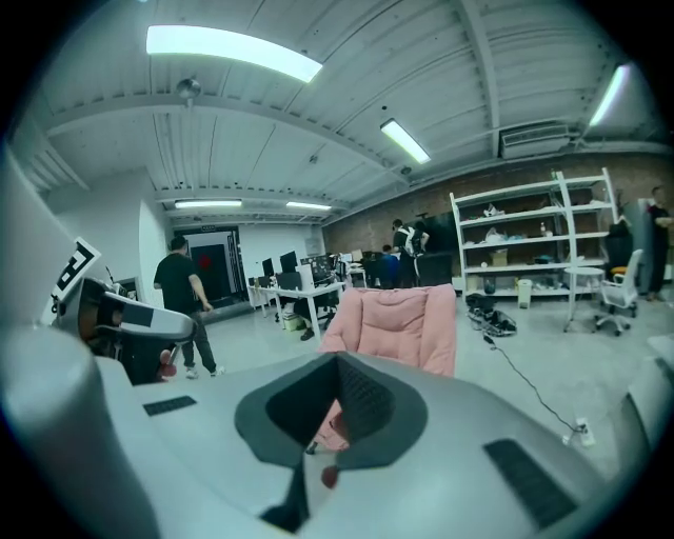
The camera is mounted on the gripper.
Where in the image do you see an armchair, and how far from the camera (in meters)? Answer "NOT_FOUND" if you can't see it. <404, 321>, 0.73 meters
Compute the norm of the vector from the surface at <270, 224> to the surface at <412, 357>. about 4.99 meters
